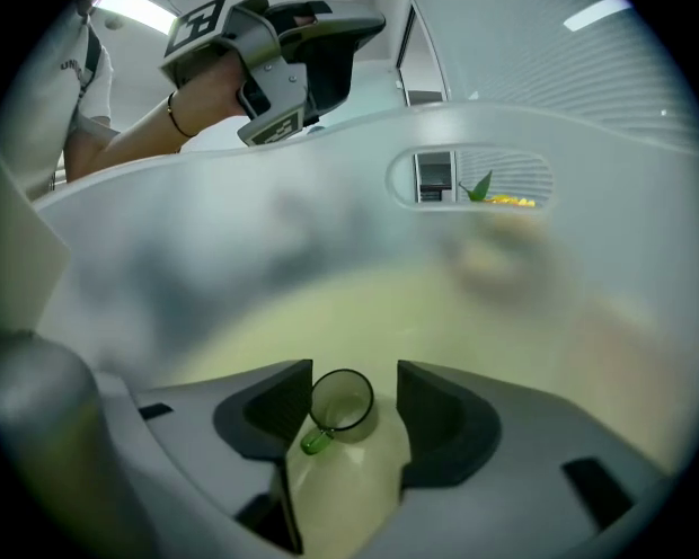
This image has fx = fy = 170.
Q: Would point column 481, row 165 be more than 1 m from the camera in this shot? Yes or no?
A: No.
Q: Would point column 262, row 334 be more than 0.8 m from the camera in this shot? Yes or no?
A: No.
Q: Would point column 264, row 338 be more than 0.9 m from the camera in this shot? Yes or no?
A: No.
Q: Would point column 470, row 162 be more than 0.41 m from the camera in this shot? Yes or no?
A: Yes.
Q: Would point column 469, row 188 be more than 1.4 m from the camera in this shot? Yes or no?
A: No.
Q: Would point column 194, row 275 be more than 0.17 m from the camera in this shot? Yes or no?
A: Yes.
